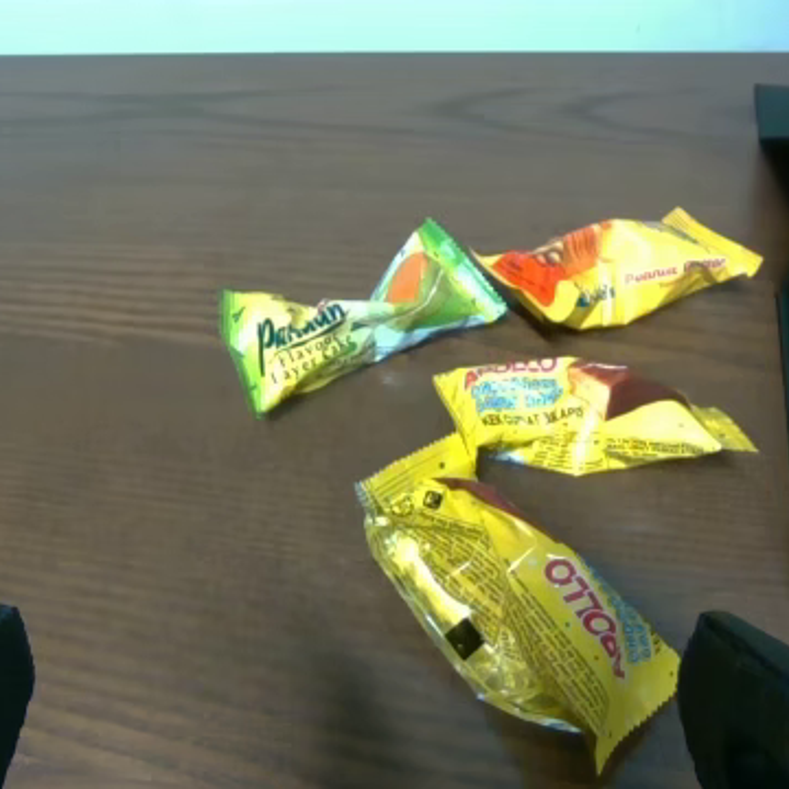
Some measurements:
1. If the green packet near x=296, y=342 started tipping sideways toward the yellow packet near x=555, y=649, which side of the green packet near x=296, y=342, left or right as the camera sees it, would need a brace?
Right
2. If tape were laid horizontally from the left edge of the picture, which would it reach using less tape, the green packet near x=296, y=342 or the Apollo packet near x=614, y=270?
The green packet
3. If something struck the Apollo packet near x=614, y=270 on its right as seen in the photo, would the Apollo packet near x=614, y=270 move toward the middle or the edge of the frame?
The middle
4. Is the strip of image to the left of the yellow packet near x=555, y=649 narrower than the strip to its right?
No
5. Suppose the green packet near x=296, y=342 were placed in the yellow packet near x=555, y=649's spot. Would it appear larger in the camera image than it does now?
Yes
